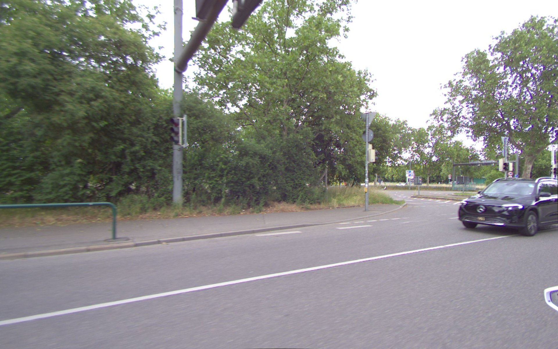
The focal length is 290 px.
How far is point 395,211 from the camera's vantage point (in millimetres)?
13550

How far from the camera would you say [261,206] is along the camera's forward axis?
12269mm

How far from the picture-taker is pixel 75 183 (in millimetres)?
9419

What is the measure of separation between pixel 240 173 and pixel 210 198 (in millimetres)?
1605

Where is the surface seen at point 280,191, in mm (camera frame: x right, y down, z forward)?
(-56, 716, 14084)

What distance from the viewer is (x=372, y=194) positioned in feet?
63.5

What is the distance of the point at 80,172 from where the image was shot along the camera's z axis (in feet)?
30.3

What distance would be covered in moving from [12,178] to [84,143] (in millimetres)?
2680

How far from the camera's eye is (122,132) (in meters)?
9.90

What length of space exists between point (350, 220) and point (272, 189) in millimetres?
4088

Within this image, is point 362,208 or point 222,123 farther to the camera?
point 362,208

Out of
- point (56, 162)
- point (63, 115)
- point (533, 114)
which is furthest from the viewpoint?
point (533, 114)

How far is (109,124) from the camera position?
10154mm

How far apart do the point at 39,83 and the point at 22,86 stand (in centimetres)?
40

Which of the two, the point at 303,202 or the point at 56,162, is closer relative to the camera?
the point at 56,162

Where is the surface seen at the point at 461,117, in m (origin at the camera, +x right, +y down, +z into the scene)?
(19.69, -6.16, 31.30)

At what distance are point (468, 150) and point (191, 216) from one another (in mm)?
67034

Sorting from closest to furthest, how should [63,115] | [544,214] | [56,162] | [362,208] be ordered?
[63,115] < [544,214] < [56,162] < [362,208]

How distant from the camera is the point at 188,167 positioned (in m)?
11.2

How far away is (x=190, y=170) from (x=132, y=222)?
3.49m

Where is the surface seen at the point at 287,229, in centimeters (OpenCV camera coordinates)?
(21, 156, 874)

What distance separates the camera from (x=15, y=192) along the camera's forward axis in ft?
32.3

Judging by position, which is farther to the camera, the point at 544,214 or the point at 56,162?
the point at 56,162
